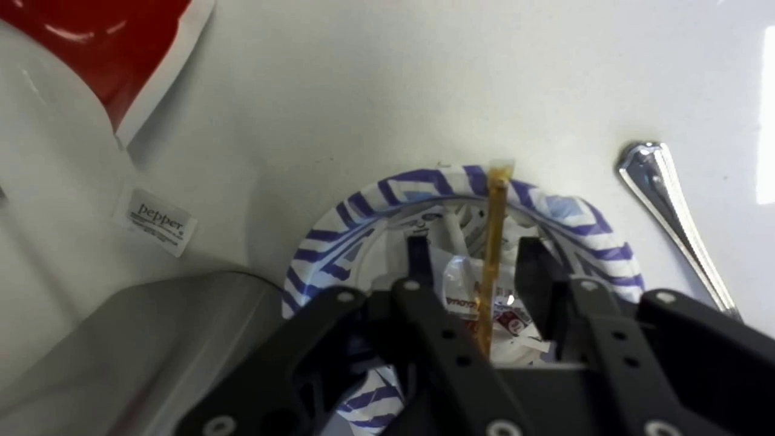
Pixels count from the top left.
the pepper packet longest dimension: 3.7 cm.
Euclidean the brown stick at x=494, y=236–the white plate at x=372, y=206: 4.5 cm.
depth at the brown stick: 15.8 cm.
